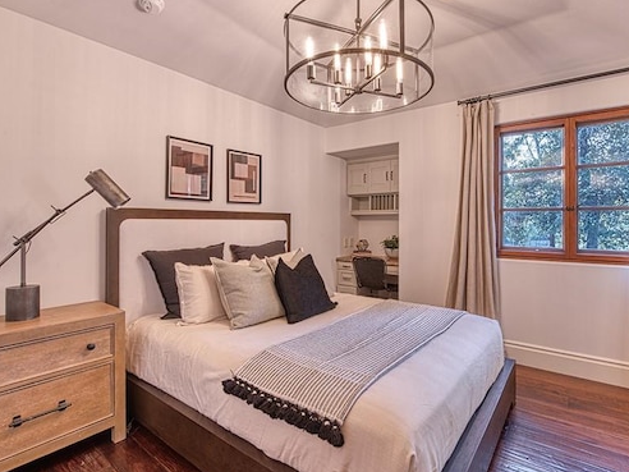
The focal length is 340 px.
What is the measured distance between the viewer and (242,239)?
10.9 feet

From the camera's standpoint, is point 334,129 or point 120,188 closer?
point 120,188

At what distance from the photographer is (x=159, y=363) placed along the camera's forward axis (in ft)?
6.90

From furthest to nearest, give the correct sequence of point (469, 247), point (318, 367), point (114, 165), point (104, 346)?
point (469, 247) > point (114, 165) > point (104, 346) > point (318, 367)

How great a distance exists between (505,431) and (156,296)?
2555mm

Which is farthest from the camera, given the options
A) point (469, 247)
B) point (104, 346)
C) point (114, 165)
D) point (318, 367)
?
point (469, 247)

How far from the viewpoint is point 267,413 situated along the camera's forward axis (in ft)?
4.75

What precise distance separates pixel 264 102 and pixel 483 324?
2868 mm

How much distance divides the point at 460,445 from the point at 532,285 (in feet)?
6.94

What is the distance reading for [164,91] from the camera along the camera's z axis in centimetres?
283

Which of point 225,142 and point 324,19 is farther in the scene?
point 225,142

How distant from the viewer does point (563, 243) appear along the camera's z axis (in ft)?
9.38

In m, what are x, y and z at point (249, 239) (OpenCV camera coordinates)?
(-0.60, 0.03, 3.37)

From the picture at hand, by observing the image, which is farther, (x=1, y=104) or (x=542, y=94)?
(x=542, y=94)

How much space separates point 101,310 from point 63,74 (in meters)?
1.55

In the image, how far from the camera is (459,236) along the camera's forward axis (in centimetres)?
321

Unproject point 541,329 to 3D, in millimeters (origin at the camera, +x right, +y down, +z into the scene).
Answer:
(2025, 827, 2915)

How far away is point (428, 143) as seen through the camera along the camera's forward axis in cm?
351

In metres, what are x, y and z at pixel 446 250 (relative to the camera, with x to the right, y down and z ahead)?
(1.38, 0.14, 3.44)

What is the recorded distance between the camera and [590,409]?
2243 mm

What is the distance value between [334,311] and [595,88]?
2778 millimetres

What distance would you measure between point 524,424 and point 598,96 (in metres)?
2.58

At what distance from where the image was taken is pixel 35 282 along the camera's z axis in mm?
2272
